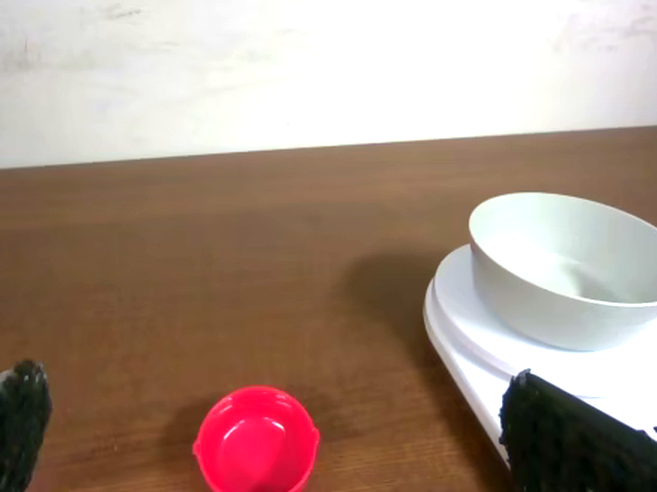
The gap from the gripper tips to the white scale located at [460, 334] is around 23 centimeters.
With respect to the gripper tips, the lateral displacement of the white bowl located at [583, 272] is 20 centimeters to the right.
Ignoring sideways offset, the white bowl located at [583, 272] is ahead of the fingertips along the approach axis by 21 centimeters.
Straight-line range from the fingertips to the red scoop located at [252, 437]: 18 centimeters.
